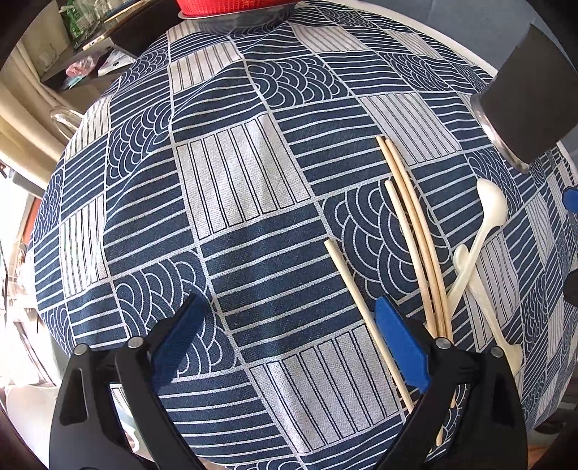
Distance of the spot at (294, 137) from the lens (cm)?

14.0 centimeters

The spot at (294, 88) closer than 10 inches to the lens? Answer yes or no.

yes

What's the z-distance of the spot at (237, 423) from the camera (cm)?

9.6 centimeters

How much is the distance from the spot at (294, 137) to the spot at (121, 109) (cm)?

18.7 centimeters

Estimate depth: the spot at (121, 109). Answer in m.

0.153 meters

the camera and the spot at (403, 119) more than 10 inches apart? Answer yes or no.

no

